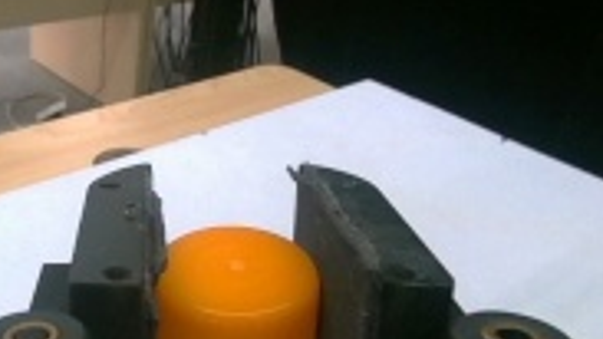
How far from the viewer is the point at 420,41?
1.363 m

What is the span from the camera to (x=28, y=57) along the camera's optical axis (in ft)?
7.728

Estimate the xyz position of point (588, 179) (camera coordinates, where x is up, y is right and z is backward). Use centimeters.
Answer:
(-0.8, 19.4, -54.9)

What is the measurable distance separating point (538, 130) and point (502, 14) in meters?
0.192

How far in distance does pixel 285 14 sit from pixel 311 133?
3.628 feet

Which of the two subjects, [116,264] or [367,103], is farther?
[367,103]

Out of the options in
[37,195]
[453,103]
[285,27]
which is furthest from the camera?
[285,27]

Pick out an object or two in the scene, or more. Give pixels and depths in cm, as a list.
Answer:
- orange-capped tube [238, 314]: 8.5 cm

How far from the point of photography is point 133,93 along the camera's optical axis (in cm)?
191.8

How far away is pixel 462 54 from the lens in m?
1.309

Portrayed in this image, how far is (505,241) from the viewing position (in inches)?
17.72

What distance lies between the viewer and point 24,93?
6.931 feet

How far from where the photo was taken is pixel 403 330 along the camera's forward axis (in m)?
0.077

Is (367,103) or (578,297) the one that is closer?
(578,297)

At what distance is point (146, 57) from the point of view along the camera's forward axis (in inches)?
74.52

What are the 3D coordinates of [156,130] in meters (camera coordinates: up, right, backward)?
(0.030, -0.109, -0.534)

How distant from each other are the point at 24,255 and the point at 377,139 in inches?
11.17

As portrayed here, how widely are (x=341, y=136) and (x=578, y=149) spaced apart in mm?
771
